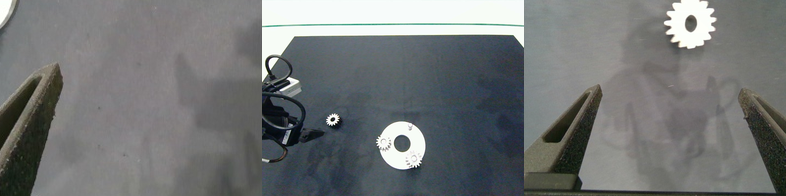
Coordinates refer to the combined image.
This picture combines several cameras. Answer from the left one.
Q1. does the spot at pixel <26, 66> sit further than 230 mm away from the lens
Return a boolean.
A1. true

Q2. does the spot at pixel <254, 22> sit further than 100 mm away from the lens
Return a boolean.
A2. true

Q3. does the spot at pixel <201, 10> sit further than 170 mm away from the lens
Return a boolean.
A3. true

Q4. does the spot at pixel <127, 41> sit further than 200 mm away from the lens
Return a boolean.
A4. true

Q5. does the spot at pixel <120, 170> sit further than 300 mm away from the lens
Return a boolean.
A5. true

